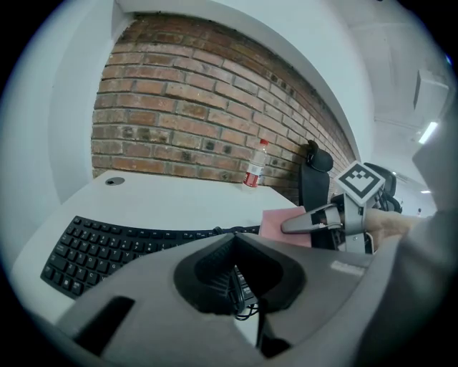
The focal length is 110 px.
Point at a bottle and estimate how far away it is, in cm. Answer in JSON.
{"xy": [256, 165], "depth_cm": 40.6}
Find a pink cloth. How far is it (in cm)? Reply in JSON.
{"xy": [273, 218], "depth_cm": 21.6}
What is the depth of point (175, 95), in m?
0.30
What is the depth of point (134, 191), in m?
0.25
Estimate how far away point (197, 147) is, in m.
0.41
